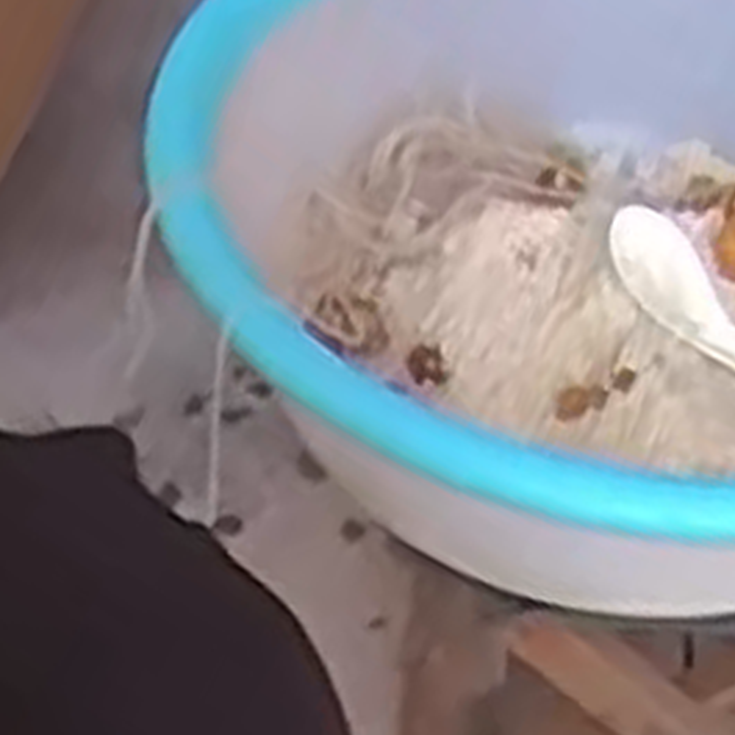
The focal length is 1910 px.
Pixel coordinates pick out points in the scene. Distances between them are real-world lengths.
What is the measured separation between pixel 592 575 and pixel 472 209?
0.685 feet

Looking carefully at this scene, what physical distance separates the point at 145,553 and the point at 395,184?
1.533 ft

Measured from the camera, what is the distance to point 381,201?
815 mm

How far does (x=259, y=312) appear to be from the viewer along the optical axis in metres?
0.62

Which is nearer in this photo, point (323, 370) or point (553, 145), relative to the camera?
point (323, 370)

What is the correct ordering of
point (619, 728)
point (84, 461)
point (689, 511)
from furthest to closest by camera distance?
point (619, 728) > point (689, 511) > point (84, 461)

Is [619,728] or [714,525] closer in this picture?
[714,525]

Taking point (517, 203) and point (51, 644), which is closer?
point (51, 644)

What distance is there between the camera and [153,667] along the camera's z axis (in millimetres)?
380

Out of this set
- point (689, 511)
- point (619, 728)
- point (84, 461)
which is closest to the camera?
point (84, 461)

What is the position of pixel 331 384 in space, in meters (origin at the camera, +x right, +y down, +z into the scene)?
(-0.011, 0.005, 0.598)

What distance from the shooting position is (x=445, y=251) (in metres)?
0.79

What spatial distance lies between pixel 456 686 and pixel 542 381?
0.12m

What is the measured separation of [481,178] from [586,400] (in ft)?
0.43

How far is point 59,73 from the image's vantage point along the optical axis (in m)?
1.34

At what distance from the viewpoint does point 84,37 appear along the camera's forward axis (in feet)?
4.33

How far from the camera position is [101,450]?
14.93 inches

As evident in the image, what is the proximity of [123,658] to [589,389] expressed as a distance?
352mm

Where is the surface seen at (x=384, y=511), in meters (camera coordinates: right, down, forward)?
(0.006, 0.051, 0.671)

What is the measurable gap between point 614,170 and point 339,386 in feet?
1.05

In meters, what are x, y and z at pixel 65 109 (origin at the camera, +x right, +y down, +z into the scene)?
(-0.204, -0.175, 1.341)

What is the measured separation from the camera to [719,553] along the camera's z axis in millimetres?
577

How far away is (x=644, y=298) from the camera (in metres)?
0.74
